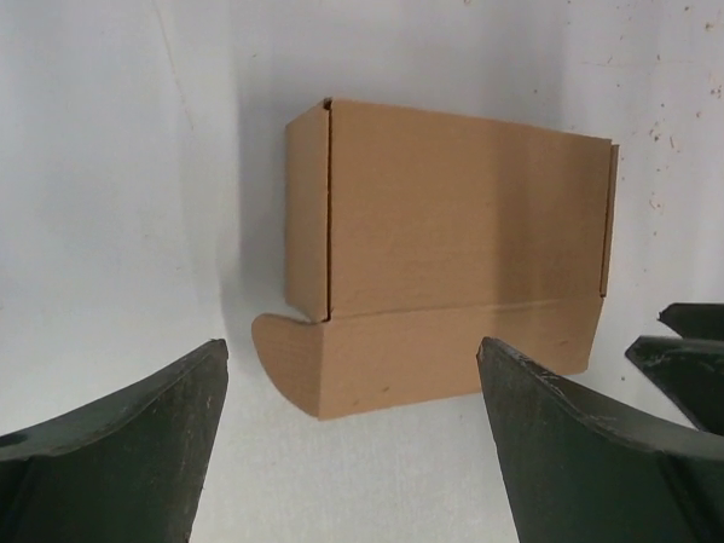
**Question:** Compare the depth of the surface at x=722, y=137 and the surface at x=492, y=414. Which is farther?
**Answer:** The surface at x=722, y=137.

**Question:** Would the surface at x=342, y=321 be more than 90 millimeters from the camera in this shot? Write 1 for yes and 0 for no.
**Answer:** 1

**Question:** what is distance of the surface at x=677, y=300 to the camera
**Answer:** 402 millimeters.

